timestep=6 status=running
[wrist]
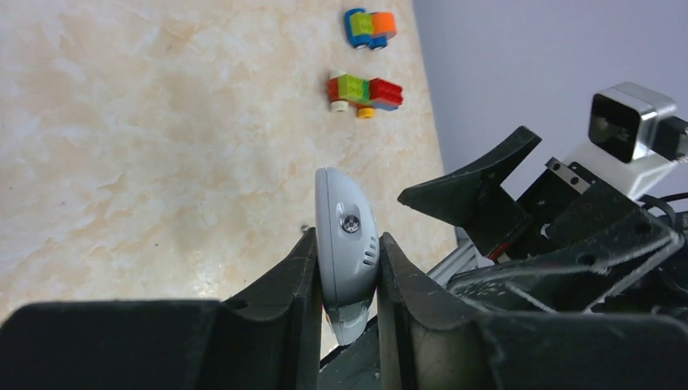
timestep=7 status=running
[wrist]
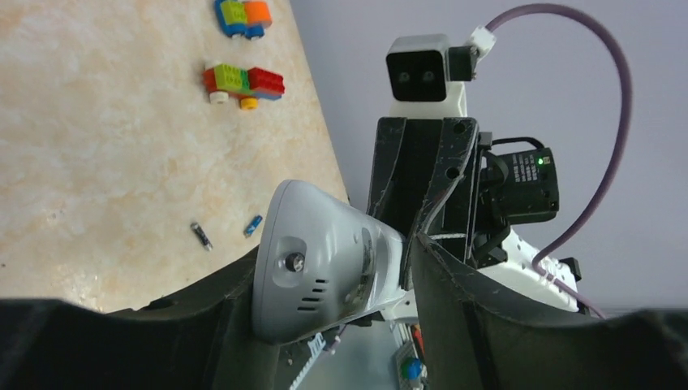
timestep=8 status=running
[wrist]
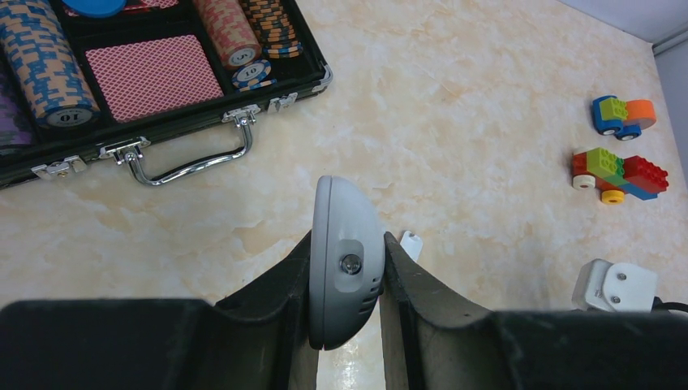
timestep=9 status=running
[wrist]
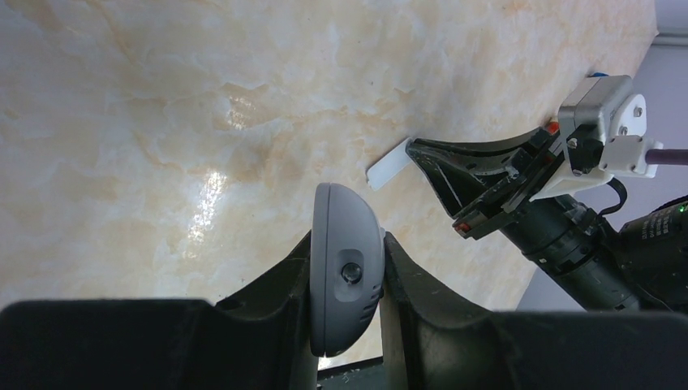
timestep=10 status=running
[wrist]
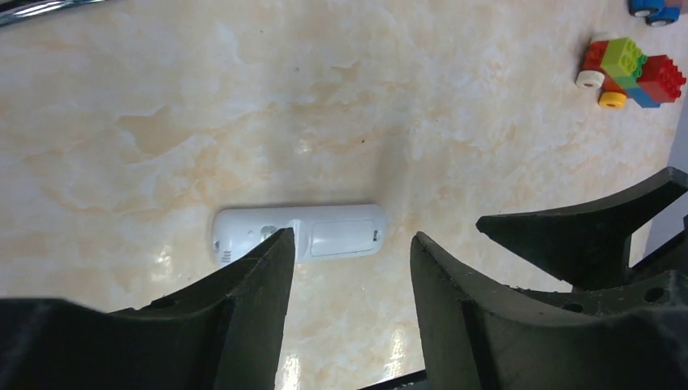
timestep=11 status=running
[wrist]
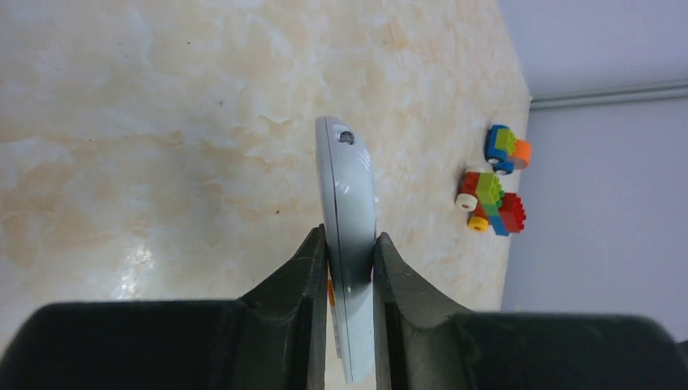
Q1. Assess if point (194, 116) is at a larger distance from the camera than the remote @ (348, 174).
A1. yes

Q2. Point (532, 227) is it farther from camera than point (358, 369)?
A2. yes

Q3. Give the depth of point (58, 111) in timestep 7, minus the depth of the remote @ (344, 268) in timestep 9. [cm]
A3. 26.3 centimetres

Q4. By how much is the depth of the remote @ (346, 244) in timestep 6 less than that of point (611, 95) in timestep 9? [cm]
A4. 8.6 centimetres

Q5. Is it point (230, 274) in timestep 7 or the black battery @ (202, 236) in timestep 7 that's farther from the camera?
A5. the black battery @ (202, 236) in timestep 7

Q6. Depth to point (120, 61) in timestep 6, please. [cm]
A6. 34.4 centimetres

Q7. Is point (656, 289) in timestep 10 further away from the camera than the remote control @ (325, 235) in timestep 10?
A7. no

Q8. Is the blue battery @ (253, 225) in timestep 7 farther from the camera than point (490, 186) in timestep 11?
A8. yes

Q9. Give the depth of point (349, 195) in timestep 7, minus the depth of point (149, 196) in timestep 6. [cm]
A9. 56.3 centimetres

